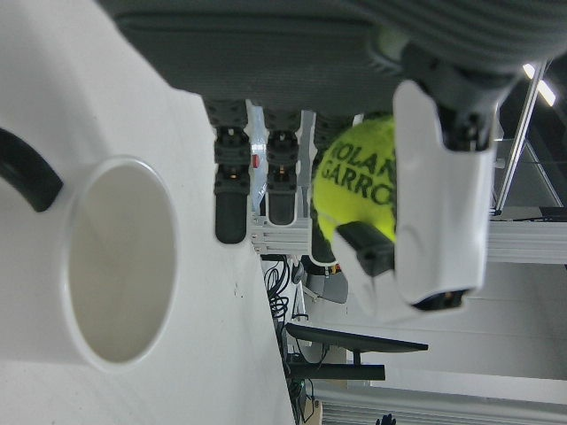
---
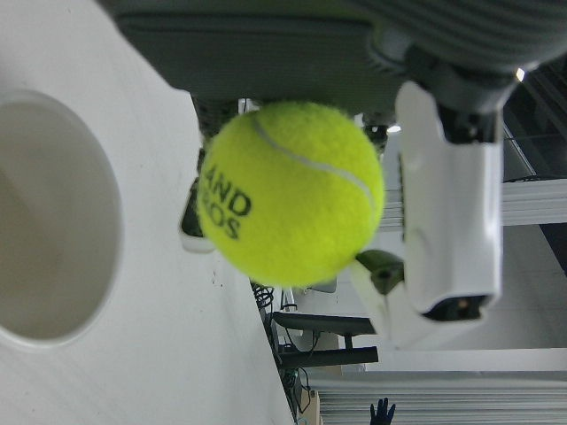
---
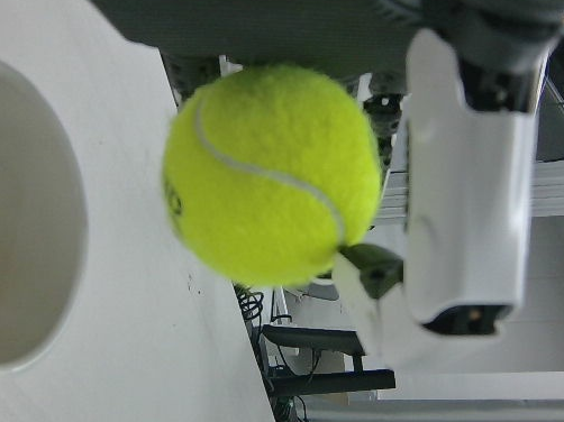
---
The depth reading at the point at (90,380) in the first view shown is 29.3 cm.
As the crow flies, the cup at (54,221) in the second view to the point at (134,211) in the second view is 18.8 cm.
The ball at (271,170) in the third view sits 10.3 cm from the camera.
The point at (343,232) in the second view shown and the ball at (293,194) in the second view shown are 1.7 cm apart.
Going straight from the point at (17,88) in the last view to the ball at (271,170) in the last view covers 11.0 cm.
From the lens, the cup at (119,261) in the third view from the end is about 23.2 cm away.
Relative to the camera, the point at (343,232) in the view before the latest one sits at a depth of 10.5 cm.
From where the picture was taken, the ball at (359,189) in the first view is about 12.1 cm away.
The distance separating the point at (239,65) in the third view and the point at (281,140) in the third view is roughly 2.2 cm.
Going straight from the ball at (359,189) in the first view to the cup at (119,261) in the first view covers 16.4 cm.
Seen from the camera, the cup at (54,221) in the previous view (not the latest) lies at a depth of 19.9 cm.
